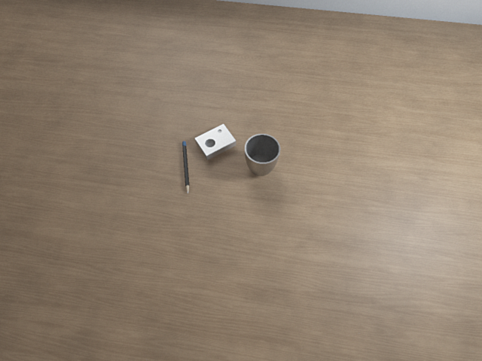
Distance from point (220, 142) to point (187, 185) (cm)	10
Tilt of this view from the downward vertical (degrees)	27
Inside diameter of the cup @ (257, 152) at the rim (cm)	6
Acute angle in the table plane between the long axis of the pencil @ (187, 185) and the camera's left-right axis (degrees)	82
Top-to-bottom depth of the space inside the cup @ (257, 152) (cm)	5
